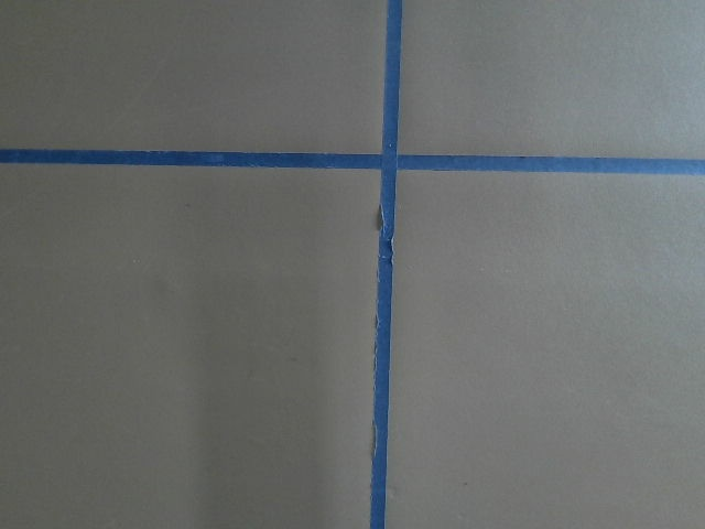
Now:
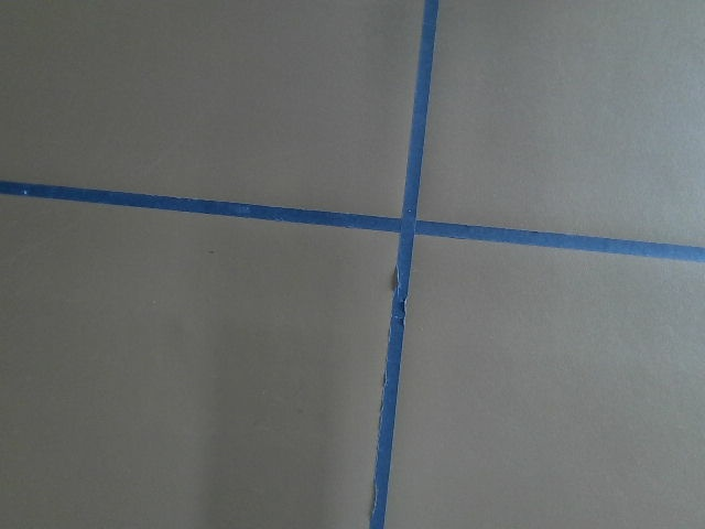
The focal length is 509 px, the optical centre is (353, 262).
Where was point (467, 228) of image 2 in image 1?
[451, 159]
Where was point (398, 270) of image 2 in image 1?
[382, 208]
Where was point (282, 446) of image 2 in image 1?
[279, 395]
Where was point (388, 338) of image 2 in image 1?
[377, 279]
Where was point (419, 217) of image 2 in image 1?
[400, 151]
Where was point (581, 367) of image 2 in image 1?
[575, 293]
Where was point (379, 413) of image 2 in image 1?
[374, 355]
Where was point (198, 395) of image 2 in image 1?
[190, 351]
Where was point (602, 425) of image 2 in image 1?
[599, 349]
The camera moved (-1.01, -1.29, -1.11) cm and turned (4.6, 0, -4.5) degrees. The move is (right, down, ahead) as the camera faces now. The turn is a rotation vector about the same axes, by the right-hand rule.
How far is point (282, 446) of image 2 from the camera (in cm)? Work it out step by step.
In image 1: (279, 395)
Lens distortion: small
Without the rotation = (279, 395) rotated by (-4.6, 0, 4.5) degrees = (265, 433)
Disparity in x = 265 - 282 = -17 px
Pixels from centre = 265 - 353 = -88 px
Depth = (focal length * move right - pixels from centre * move ahead) / disparity = (509 * (-1.01) - (-88) * (-1.11)) / (-17) = (-514.09 - 97.68) / (-17) = -611.77 / (-17) = 36.0 cm
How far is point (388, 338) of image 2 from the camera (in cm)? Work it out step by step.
In image 1: (377, 279)
Lens distortion: small
Without the rotation = (377, 279) rotated by (-4.6, 0, 4.5) degrees = (374, 322)
Disparity in y = 322 - 338 = -16 px
Pixels from centre = 322 - 262 = 60 px
Depth = (focal length * move down - pixels from centre * move ahead) / disparity = (509 * (-1.29) - 60 * (-1.11)) / (-16) = (-656.61 - (-66.6)) / (-16) = -590.01 / (-16) = 36.9 cm
